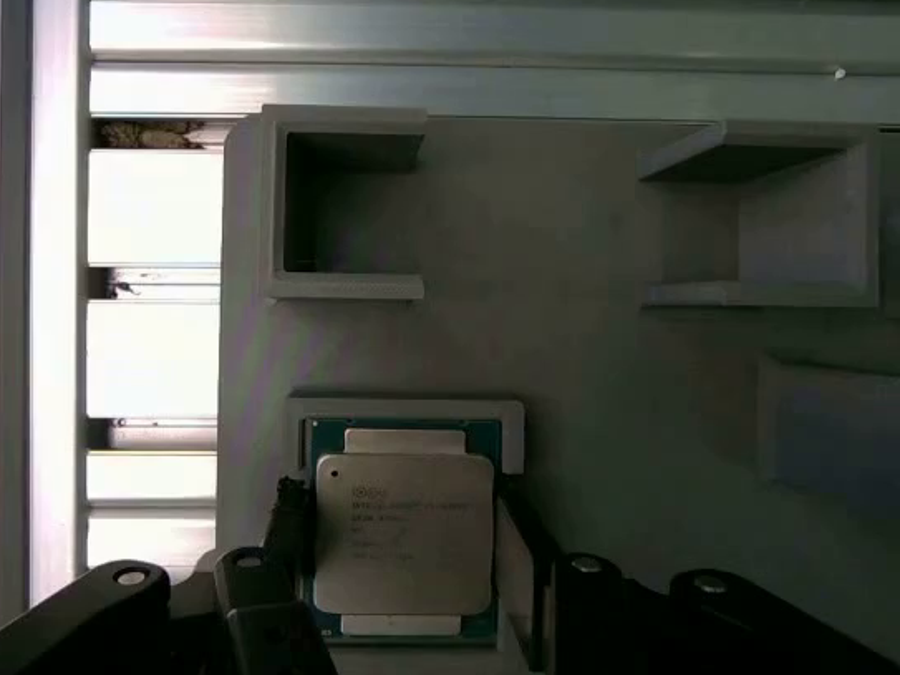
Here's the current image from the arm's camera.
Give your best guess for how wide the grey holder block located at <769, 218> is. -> For the grey holder block located at <769, 218>, the width is 4.7 centimeters.
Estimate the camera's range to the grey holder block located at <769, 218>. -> In camera coordinates, the grey holder block located at <769, 218> has a depth of 15.8 centimeters.
